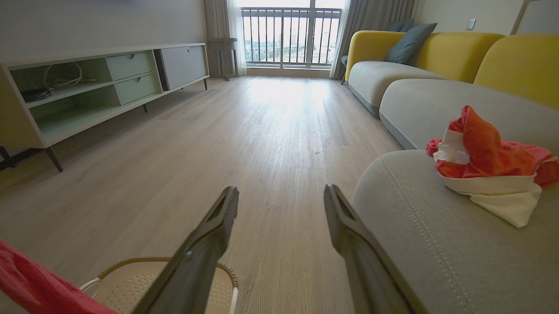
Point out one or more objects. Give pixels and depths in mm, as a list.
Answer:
- clothing [489,165]: 302 mm
- seat [436,244]: 281 mm
- low TV cabinet [87,83]: 1214 mm

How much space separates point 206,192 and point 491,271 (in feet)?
2.882

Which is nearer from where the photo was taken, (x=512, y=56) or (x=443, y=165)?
(x=443, y=165)

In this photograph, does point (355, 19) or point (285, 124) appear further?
point (355, 19)

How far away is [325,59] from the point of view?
12.448ft

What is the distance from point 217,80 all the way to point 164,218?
2875mm

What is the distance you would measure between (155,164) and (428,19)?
336.7 cm

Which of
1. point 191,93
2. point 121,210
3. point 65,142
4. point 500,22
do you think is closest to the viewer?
point 121,210

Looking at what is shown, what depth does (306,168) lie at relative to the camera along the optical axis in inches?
42.59

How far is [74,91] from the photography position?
1.045 metres

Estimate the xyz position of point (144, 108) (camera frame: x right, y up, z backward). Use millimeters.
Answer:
(-1167, 412, -1859)

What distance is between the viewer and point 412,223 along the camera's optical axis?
32.9cm

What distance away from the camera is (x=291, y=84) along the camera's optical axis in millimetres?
2993

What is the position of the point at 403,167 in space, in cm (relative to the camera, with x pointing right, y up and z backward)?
(25.3, -2.4, -43.5)

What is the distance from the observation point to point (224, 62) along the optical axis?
322.3 centimetres

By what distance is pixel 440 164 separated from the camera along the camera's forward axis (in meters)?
0.343

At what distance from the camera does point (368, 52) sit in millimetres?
2521

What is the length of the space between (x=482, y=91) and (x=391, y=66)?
100.7cm
